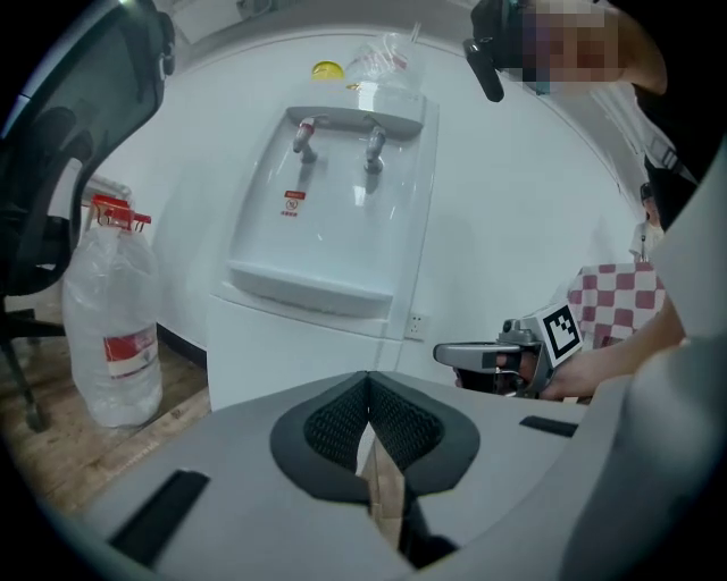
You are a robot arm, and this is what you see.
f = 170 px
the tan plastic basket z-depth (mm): Tan plastic basket not found.
